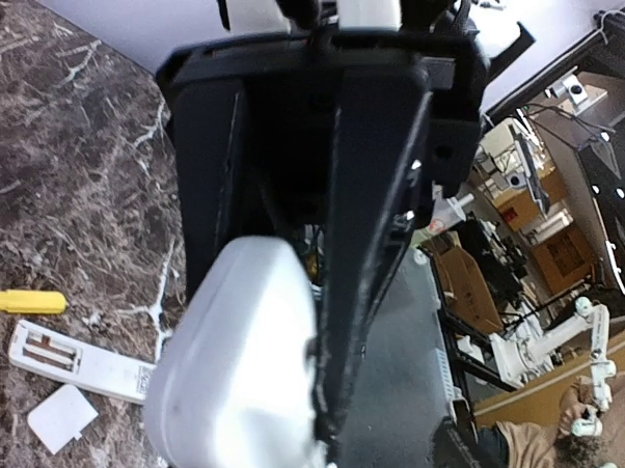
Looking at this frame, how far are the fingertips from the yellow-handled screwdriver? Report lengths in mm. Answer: 286 mm
